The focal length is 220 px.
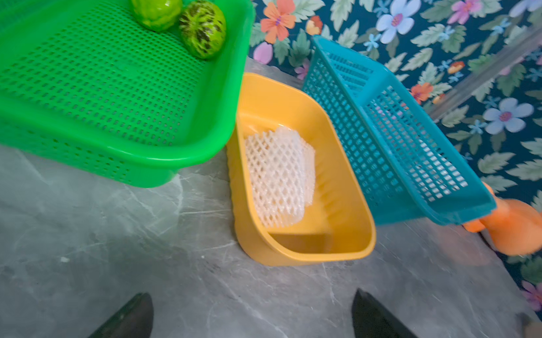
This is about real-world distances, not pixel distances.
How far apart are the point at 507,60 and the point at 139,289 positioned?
0.933m

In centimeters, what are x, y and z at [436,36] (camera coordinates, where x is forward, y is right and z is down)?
(57.2, 39.5, -29.7)

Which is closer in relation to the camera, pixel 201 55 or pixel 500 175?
pixel 201 55

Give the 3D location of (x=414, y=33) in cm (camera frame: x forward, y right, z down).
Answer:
(55.4, 33.5, -29.8)

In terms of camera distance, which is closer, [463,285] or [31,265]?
[31,265]

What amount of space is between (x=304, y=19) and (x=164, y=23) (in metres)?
0.287

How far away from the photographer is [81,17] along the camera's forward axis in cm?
29.7

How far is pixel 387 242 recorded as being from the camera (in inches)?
14.54

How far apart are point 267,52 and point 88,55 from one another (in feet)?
1.150

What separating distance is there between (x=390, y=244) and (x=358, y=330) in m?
0.331

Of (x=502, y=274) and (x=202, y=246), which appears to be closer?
(x=202, y=246)

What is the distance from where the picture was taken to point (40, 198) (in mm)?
170

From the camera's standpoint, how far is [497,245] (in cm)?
54.4

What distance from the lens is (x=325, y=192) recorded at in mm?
325

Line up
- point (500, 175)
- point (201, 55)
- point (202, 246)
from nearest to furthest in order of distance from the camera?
point (202, 246)
point (201, 55)
point (500, 175)

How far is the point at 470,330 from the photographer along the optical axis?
352mm

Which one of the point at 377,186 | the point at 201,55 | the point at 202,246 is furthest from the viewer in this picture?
the point at 201,55

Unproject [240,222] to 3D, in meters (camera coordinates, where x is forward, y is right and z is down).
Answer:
(0.213, -0.031, 0.050)

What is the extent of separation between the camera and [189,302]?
183 mm

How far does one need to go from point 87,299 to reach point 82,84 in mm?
217

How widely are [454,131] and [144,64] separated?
0.852 metres

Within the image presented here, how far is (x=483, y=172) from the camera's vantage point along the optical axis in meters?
0.655

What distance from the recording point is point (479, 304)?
15.95 inches
